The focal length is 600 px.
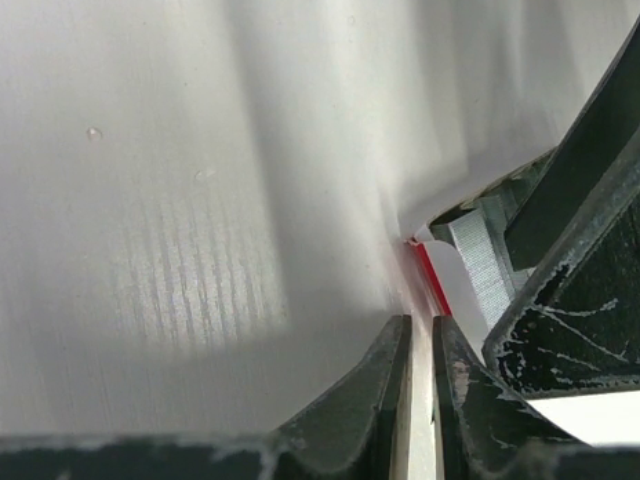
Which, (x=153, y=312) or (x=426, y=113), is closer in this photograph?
(x=153, y=312)

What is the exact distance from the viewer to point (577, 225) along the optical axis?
0.087 meters

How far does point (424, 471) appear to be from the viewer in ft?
0.505

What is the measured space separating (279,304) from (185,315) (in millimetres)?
20

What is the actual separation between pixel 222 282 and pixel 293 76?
50mm

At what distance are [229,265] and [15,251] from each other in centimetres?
3.8

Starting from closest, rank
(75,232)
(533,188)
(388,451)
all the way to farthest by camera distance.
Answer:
1. (388,451)
2. (75,232)
3. (533,188)

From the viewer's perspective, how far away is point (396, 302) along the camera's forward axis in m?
0.152

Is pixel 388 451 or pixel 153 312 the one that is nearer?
pixel 388 451

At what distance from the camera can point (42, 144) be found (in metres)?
0.118

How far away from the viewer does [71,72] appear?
121 millimetres

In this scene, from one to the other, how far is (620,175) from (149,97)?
3.60 inches

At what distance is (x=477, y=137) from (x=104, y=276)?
0.103 metres

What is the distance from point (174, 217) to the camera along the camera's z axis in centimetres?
12.8

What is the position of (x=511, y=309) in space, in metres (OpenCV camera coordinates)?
(0.033, 0.012, 0.098)

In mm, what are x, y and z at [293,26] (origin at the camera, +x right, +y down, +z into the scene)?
(-6, -49, 142)

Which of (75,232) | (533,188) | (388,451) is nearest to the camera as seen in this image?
(388,451)

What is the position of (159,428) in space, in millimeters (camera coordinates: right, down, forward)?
(-31, 38, 125)

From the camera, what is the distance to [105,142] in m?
0.123

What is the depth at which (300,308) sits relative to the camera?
0.140 m

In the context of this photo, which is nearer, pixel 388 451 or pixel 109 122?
pixel 388 451

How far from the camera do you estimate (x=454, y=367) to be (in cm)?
10.2

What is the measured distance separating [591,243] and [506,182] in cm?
8.2
